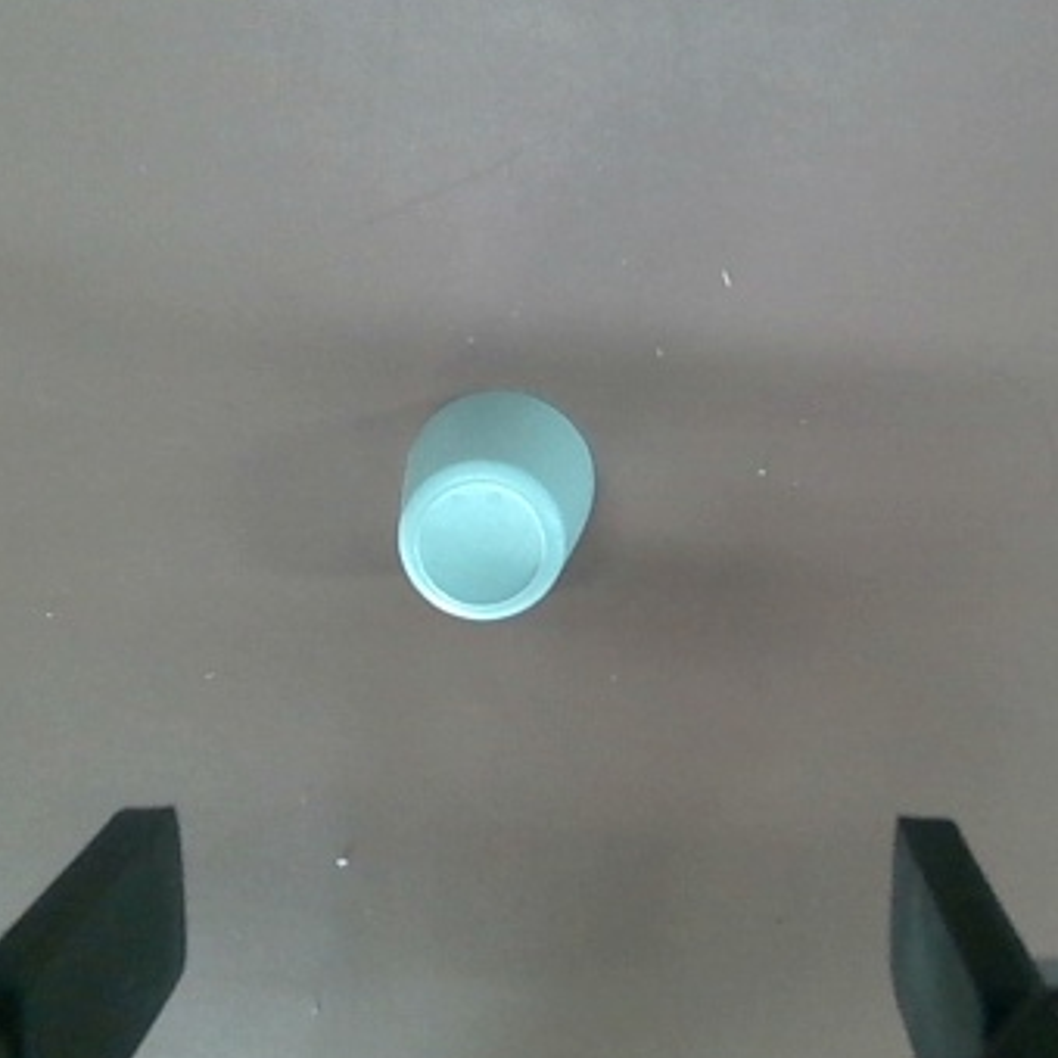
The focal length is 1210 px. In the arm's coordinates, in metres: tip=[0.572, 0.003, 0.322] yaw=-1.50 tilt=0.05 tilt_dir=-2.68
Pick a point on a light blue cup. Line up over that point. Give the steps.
Light blue cup: at (502, 471)
Going straight down, the gripper lands at: (580, 426)
Error right in the picture ≈ -0.025 m
Error up in the picture ≈ 0.000 m
Picture right, in the arm's axes = (cos(yaw), sin(yaw)) = (cos(-1.50), sin(-1.50)) = (0.071, -0.997)
Picture up, in the arm's axes = (-sin(yaw), cos(yaw)) = (0.997, 0.071)
Move = error right × picture right + error up × picture up = -0.025 × (0.071, -0.997) + 0.000 × (0.997, 0.071) = (-0.002, 0.025) m
Target = tip + move = (0.572, 0.003) + (-0.002, 0.025) = (0.570, 0.028) m
Distance to move = √((-0.002)² + 0.025²) = 0.025 m
Lined up already (within 0.02 m)? 0.025 ≥ 0.02, so no
